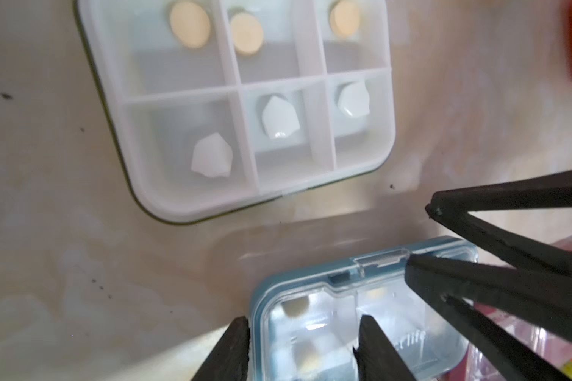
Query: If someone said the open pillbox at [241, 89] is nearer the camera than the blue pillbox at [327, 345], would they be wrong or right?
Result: Right
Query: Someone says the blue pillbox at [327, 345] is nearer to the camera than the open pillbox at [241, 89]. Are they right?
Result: No
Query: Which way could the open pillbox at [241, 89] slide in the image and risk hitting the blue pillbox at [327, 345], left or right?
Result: Right
